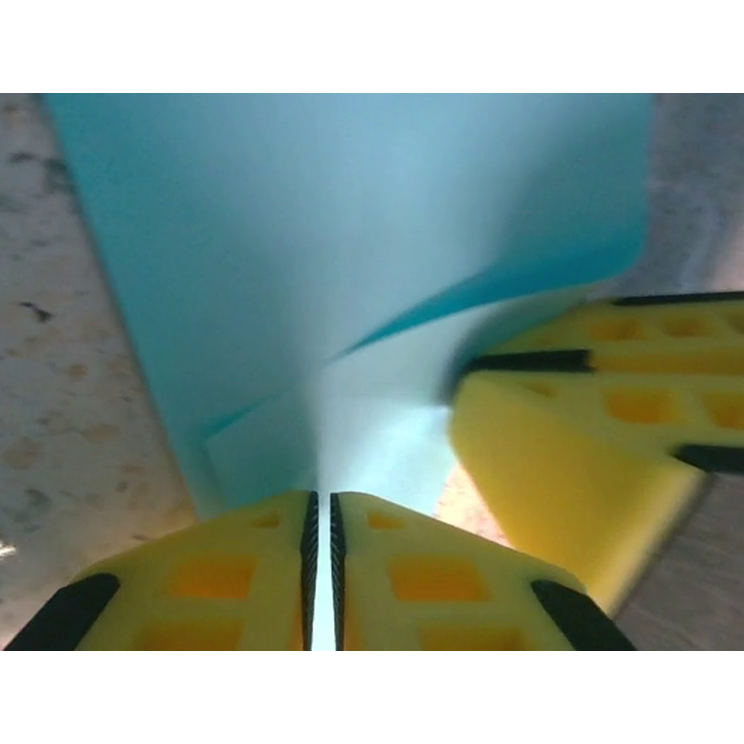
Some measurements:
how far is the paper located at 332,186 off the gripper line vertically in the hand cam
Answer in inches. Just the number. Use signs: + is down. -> -2.1
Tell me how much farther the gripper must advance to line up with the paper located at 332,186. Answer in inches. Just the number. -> 0.2
